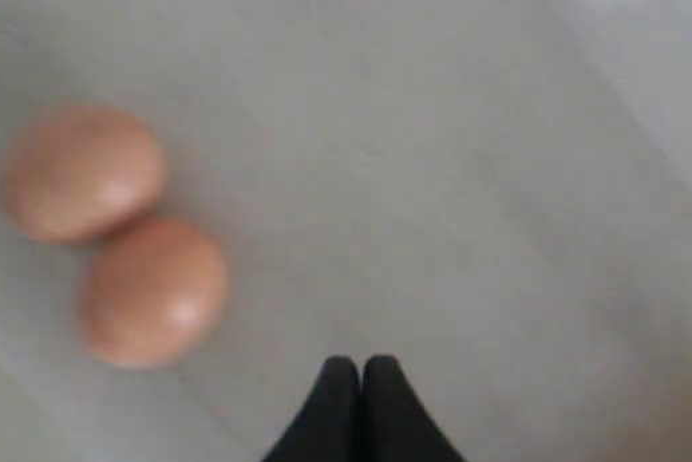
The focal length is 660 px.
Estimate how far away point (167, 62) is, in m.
0.256
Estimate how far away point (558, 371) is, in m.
0.268
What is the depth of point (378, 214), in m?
0.263
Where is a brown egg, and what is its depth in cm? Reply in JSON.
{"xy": [154, 292], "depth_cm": 22.0}
